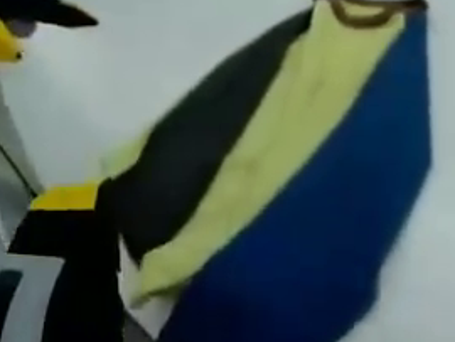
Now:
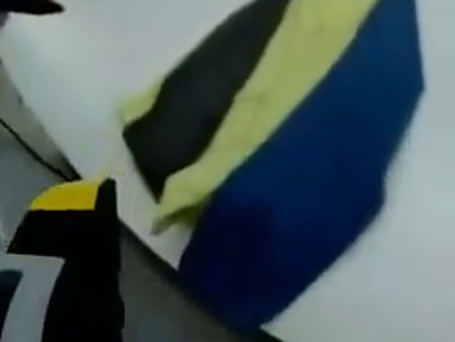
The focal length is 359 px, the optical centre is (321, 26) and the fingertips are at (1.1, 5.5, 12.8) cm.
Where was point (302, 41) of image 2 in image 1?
[300, 96]
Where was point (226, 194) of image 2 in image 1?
[209, 276]
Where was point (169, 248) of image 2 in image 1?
[150, 320]
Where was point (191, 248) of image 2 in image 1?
[170, 325]
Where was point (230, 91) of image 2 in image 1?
[218, 153]
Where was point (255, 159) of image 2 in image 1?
[242, 238]
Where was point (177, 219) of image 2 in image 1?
[157, 295]
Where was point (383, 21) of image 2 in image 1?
[390, 75]
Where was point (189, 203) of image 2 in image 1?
[166, 284]
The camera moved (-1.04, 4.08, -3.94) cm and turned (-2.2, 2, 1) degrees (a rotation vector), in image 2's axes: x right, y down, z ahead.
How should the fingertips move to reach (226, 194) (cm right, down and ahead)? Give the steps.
In image 1: (209, 276)
Lens distortion: too large to triangulate
Estimated depth ≈ 22.9 cm
Right of the camera ≈ -6.7 cm
Down from the camera ≈ 11.9 cm
From the fingertips = (right, down, depth) - fingertips = (-6.7, 11.9, 22.9) - (1.1, 5.5, 12.8) = (-7.8, 6.4, 10.1) cm
Would closing now pinch that exact spot? no
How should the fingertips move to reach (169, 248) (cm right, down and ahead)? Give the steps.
In image 1: (150, 320)
Lens distortion: too large to triangulate
Estimated depth ≈ 22.7 cm
Right of the camera ≈ -12.1 cm
Down from the camera ≈ 17.7 cm
From the fingertips = (right, down, depth) - fingertips = (-12.1, 17.7, 22.7) - (1.1, 5.5, 12.8) = (-13.2, 12.2, 9.9) cm
Would closing now pinch that exact spot? no
